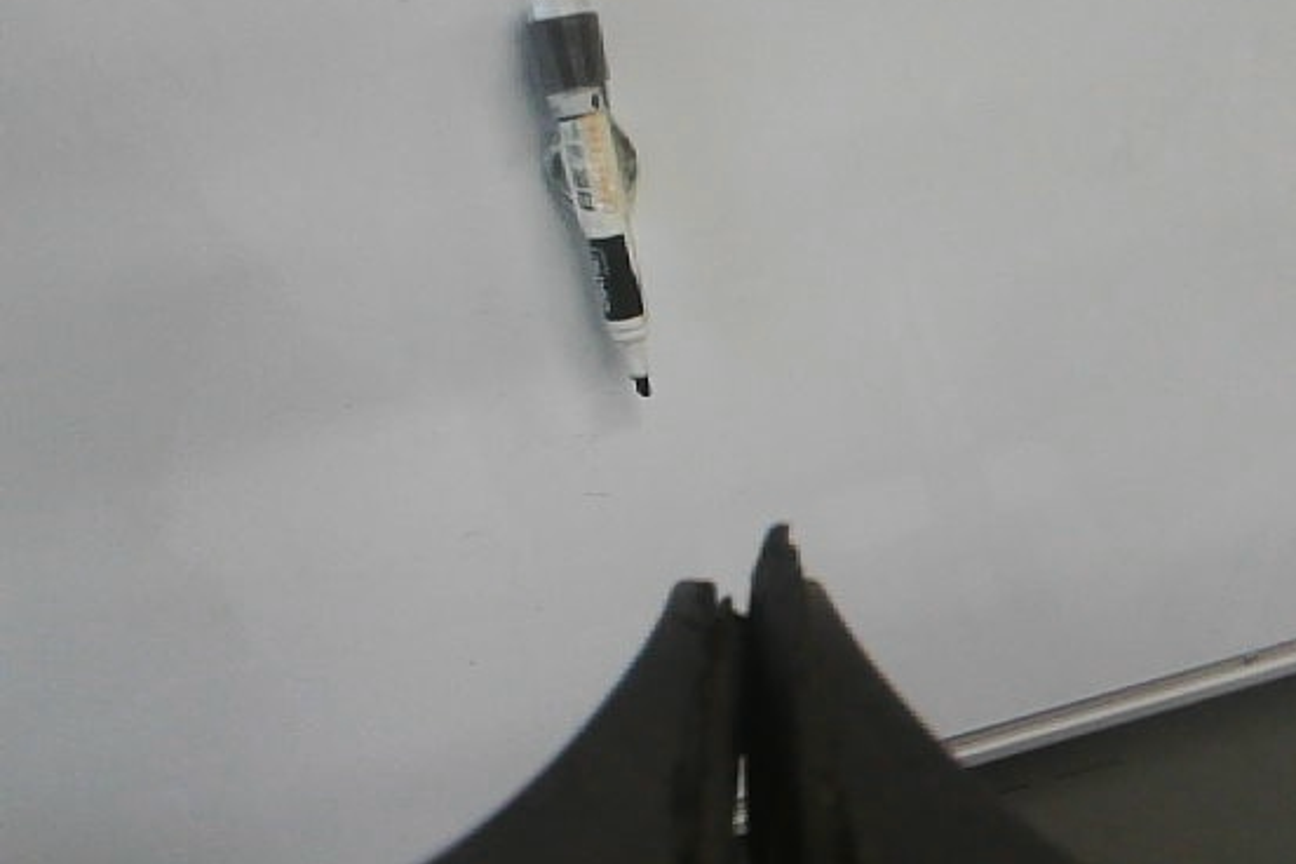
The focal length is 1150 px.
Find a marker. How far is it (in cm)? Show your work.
Location: (567, 24)
Edges: (564, 191), (626, 178)
Apparent size = sqrt((626 - 564)^2 + (191 - 178)^2) = 63 px
Real size ≈ 2.0 cm
Depth = focal length * real size / apparent size = 1150 * 2.0 / 63 = 36.5 cm
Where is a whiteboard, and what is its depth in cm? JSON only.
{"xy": [1071, 217], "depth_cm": 42.7}
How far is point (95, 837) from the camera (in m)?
0.441
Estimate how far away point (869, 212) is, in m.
0.411
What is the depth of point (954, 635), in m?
0.488
